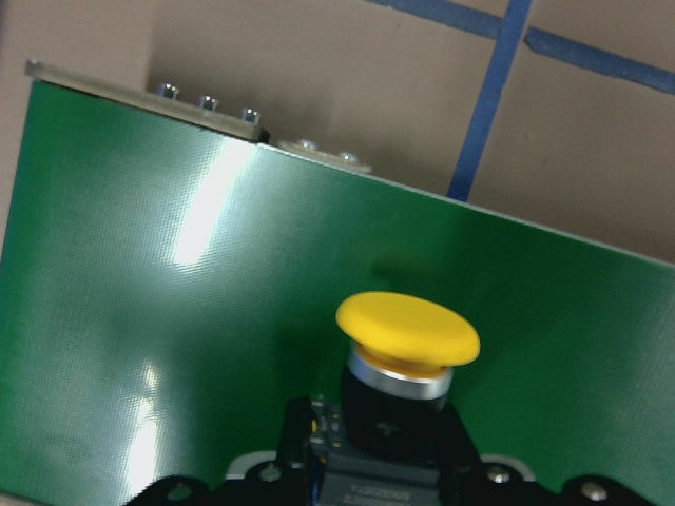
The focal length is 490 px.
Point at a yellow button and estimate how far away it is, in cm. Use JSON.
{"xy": [404, 327], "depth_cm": 14.0}
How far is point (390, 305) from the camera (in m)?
0.152
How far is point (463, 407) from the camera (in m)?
0.177
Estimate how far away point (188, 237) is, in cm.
16.8
